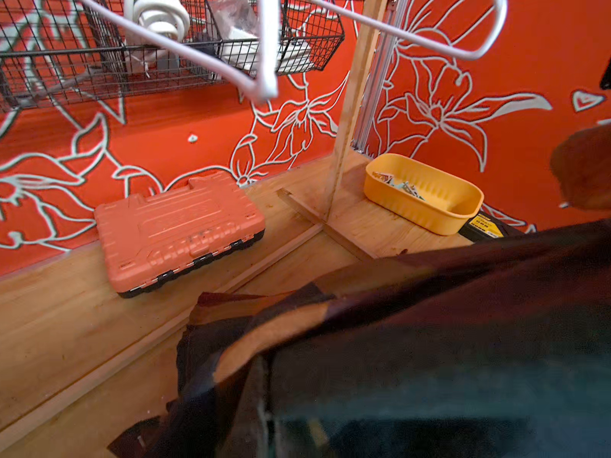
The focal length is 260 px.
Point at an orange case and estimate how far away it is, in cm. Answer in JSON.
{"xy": [163, 234], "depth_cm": 43.3}
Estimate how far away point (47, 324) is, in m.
0.371
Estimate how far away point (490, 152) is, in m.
0.638
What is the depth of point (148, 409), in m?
0.307
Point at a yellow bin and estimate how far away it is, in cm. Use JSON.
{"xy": [433, 185], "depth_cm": 65.8}
